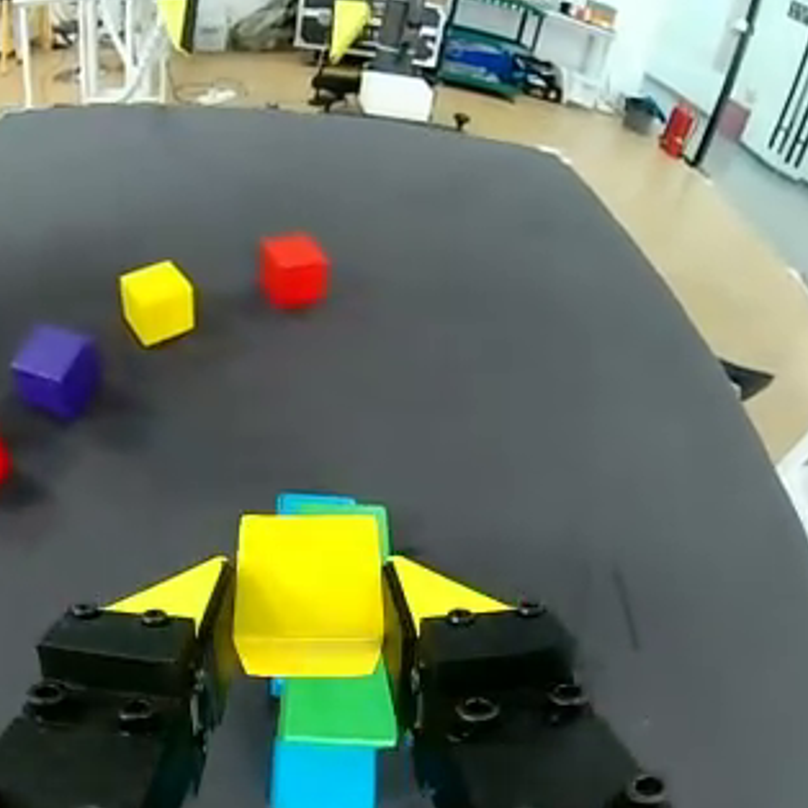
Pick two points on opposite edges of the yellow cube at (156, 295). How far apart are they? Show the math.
Real size: about 4.1 cm
Opposite edges: (146, 266), (170, 337)
Apparent size = sqrt((170 - 146)^2 + (337 - 266)^2) = 75 px
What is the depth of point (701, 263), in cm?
222.3
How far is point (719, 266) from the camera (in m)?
2.260
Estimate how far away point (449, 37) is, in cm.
333.9
